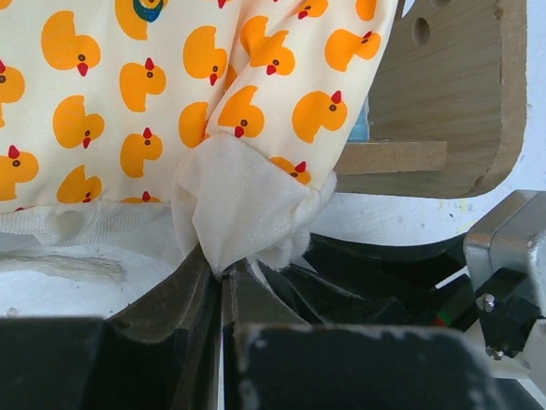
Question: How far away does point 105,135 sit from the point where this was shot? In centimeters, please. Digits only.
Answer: 12

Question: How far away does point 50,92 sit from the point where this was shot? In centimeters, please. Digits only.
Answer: 10

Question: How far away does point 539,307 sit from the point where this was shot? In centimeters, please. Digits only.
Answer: 13

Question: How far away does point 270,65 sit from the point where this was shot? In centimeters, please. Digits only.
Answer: 12

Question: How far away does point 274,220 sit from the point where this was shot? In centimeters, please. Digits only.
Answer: 12

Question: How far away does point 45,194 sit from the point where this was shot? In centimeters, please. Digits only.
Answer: 11

